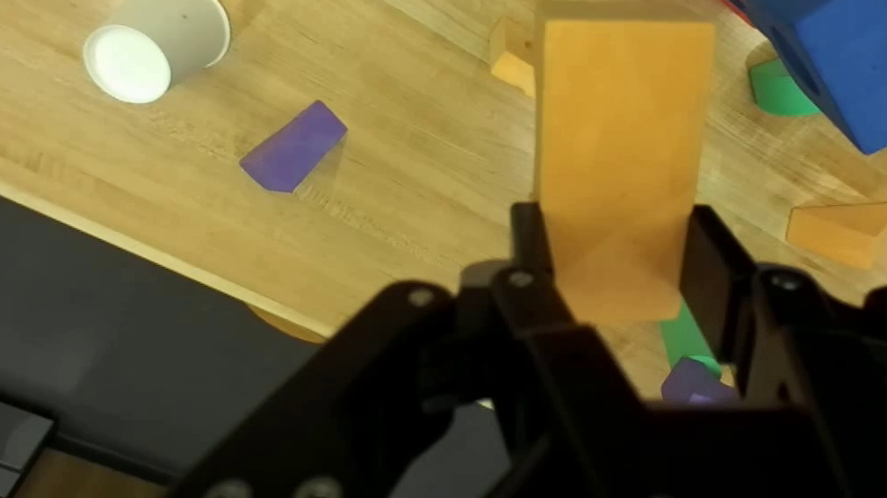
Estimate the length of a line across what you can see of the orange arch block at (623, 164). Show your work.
Physical size ≈ 4.0 cm
Opposite edges: (535, 161), (698, 168)
Size in the image = √((698 - 535)² + (168 - 161)²) = 163 px
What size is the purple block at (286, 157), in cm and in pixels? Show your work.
Physical size ≈ 9.2 cm
Opposite edges: (258, 183), (335, 114)
Size in the image = √((335 - 258)² + (183 - 114)²) = 103 px
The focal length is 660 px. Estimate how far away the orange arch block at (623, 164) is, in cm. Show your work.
Distance = focal length × physical size / size in the image = 660 × 4.0 / 163 = 16.2 cm
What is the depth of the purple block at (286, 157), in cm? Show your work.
Distance = focal length × physical size / size in the image = 660 × 9.2 / 103 = 59.0 cm
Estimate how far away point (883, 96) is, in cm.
26.6
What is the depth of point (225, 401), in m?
2.178
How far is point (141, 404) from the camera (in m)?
2.173
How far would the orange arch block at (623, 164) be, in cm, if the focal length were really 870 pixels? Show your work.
Distance = focal length × physical size / size in the image = 870 × 4.0 / 163 = 21.3 cm
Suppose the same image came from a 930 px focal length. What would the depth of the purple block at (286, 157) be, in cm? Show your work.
Distance = focal length × physical size / size in the image = 930 × 9.2 / 103 = 83.1 cm
